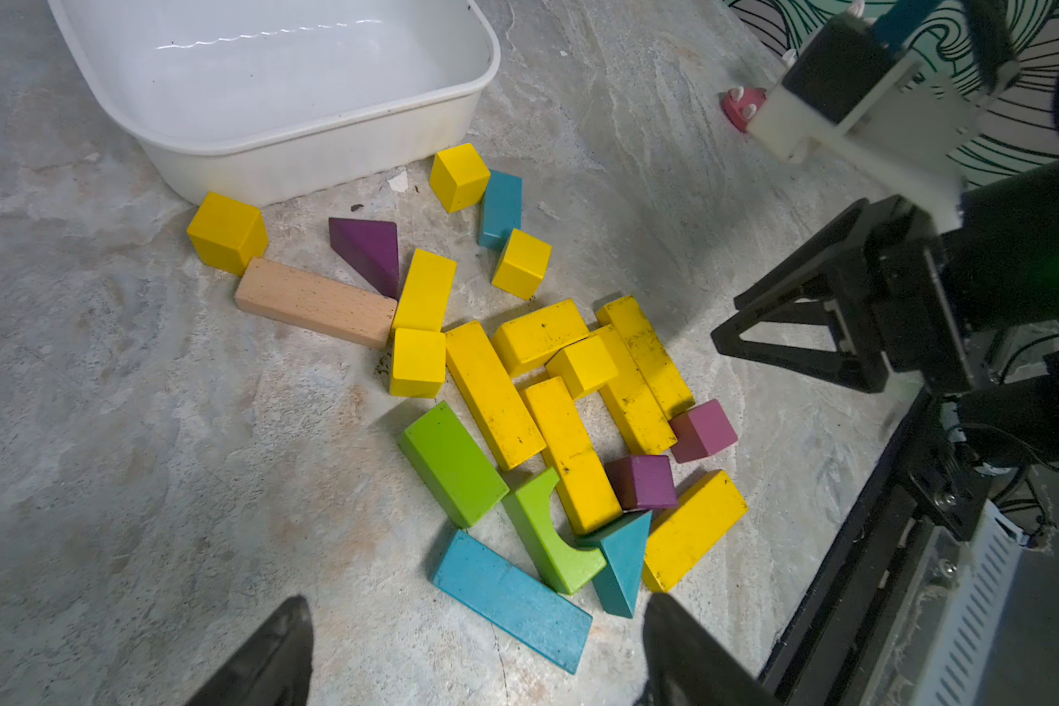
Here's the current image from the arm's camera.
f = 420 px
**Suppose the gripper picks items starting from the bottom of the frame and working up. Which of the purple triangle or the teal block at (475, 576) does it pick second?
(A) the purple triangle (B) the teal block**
(A) the purple triangle

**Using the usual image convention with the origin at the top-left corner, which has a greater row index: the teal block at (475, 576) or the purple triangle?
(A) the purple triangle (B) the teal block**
(B) the teal block

